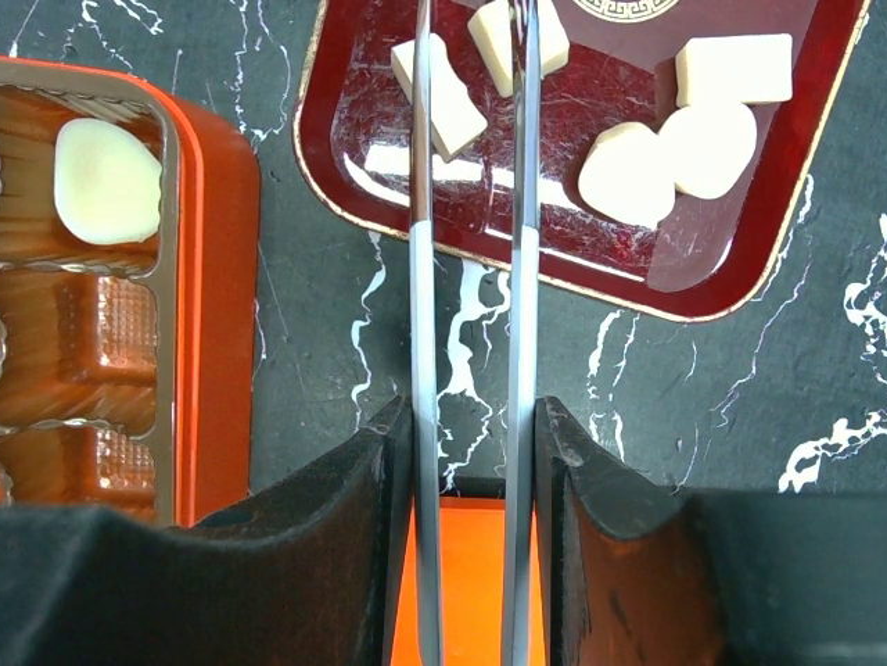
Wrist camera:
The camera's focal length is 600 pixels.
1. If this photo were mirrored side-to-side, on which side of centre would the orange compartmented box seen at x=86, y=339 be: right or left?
Right
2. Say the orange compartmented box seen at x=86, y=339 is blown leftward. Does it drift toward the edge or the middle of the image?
The edge
